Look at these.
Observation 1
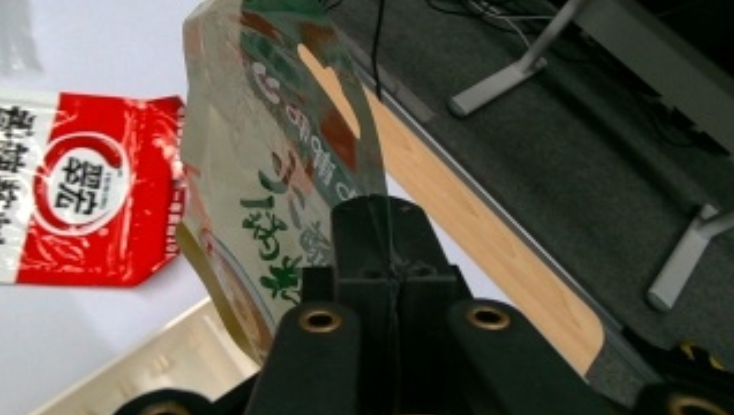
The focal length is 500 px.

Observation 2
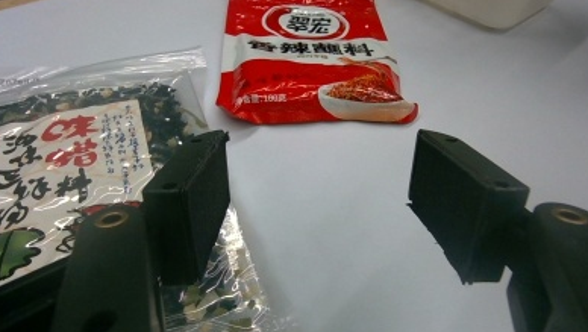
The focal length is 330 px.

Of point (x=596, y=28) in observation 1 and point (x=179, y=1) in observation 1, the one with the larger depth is point (x=596, y=28) in observation 1.
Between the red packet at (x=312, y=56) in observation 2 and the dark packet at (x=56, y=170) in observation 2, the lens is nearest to the dark packet.
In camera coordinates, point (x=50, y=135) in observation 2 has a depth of 0.7 ft.
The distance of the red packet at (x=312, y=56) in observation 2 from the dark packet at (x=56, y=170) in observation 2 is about 0.7 ft.
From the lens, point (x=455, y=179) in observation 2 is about 0.3 ft away.
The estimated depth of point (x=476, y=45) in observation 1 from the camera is 5.8 ft.
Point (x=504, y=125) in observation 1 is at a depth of 5.3 ft.
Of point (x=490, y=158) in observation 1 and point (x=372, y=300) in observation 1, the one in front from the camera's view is point (x=372, y=300) in observation 1.
